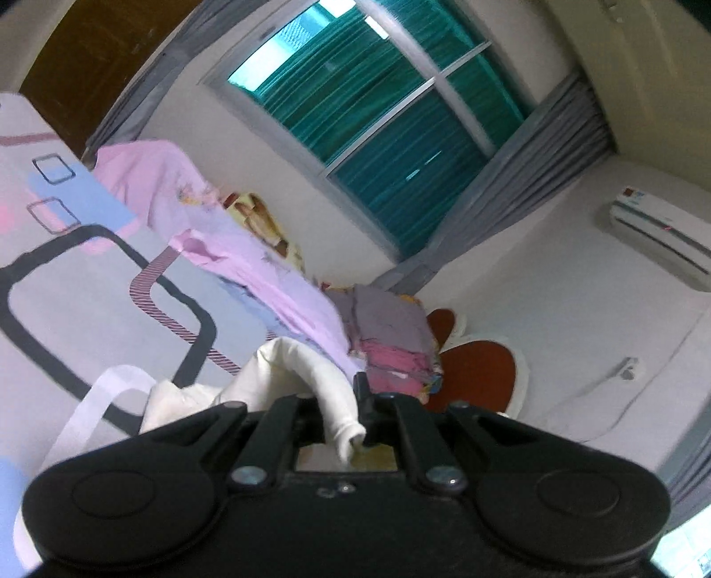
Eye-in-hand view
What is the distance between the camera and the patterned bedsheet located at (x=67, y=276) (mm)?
273 millimetres
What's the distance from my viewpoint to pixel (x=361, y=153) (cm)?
170.7 centimetres
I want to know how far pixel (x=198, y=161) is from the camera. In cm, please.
148.7 centimetres
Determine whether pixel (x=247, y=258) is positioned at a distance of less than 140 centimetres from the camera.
yes
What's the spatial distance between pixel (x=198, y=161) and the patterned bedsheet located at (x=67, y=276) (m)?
1.459 metres
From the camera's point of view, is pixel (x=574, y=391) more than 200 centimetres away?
no
